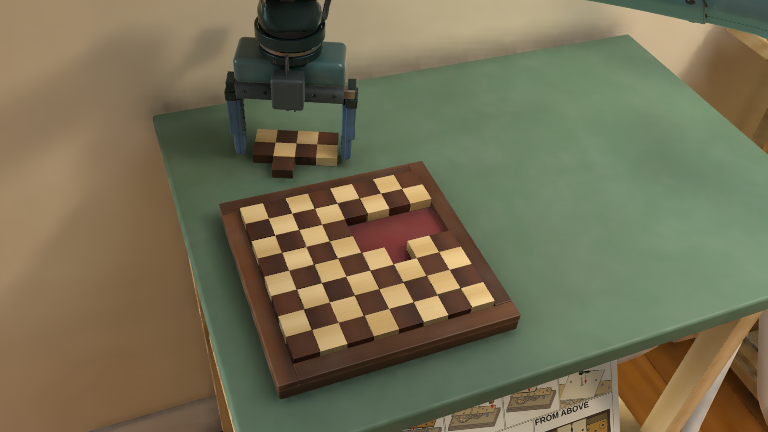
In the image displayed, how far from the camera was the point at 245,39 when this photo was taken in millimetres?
736

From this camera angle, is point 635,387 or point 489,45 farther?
point 635,387

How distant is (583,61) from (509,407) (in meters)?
0.489

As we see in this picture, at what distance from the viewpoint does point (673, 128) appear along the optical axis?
914 millimetres

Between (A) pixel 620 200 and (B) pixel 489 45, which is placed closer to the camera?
(A) pixel 620 200

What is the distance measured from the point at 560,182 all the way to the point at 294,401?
1.331 feet

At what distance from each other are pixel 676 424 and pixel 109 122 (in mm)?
815

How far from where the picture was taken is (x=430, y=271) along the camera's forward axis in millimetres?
679

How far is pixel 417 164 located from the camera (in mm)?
797

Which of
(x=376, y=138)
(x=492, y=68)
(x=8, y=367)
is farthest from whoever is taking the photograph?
(x=8, y=367)

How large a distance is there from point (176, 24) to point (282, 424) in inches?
19.04

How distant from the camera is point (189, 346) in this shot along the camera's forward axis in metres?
1.232

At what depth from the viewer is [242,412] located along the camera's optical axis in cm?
59.5

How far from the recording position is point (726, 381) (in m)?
1.577

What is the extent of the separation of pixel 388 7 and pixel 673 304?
497 mm

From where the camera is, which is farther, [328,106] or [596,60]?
[596,60]

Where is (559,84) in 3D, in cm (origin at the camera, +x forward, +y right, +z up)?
(97.1, 23.7, 17.8)

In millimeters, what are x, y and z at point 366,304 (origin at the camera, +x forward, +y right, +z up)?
(647, -16, -80)

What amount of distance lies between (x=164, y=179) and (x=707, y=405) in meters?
0.930

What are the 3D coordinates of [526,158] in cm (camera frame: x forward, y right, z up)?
(85.4, 16.9, 6.8)

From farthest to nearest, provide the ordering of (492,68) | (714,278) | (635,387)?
1. (635,387)
2. (492,68)
3. (714,278)

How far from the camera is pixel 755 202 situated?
82.1 cm

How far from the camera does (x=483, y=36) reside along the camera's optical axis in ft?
3.304
